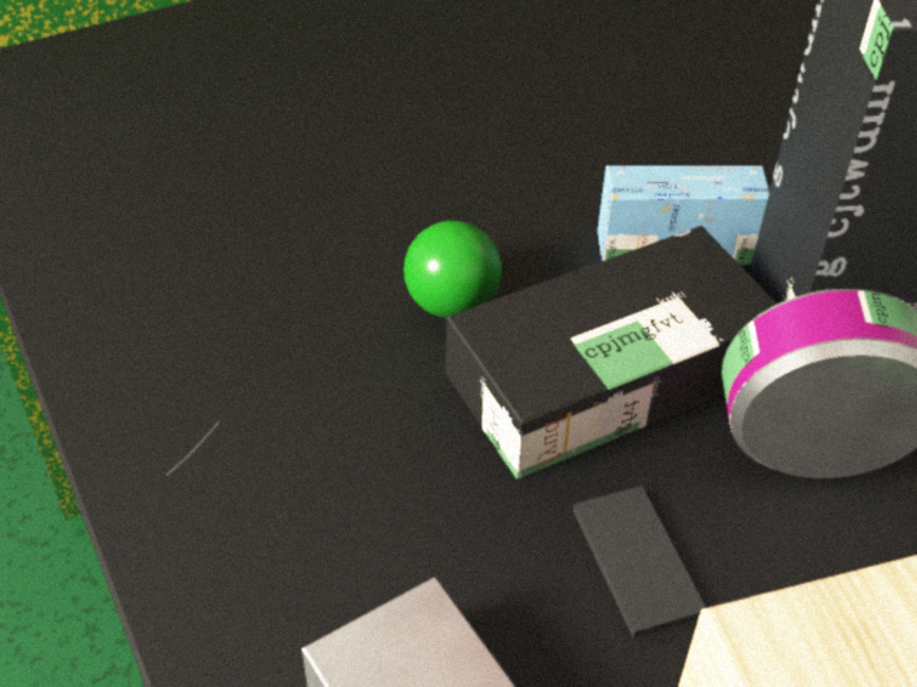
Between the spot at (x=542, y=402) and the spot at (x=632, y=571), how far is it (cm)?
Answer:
Approx. 7.5 centimeters
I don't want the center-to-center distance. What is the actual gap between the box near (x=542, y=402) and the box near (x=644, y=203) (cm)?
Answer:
Approx. 1.2 centimeters
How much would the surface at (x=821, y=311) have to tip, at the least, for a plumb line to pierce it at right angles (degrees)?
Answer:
Approx. 17°
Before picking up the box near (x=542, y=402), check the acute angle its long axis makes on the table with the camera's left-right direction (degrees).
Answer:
Approx. 27°
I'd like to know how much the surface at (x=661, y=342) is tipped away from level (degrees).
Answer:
Approx. 0°
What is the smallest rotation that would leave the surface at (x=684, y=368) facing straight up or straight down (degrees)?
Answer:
Approx. 90°
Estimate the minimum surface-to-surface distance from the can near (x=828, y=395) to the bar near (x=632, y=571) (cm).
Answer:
Approx. 4.3 centimeters
